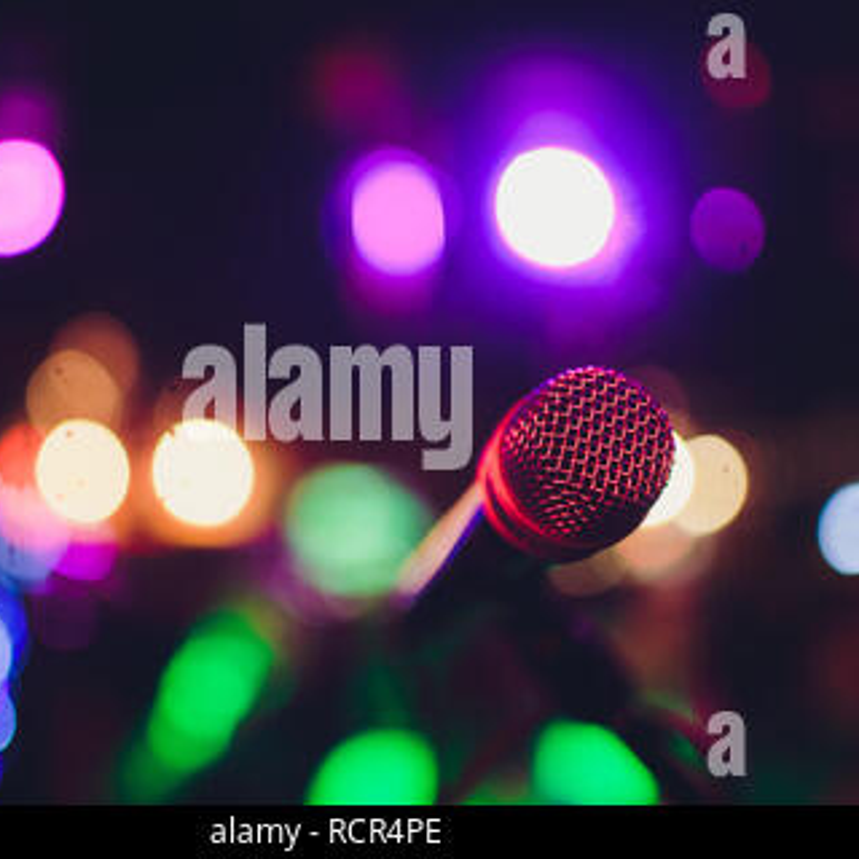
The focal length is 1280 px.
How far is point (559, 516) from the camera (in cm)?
32.5
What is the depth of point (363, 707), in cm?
49.0
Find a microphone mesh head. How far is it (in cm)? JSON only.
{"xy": [578, 463], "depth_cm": 32.9}
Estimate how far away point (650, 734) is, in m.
0.357
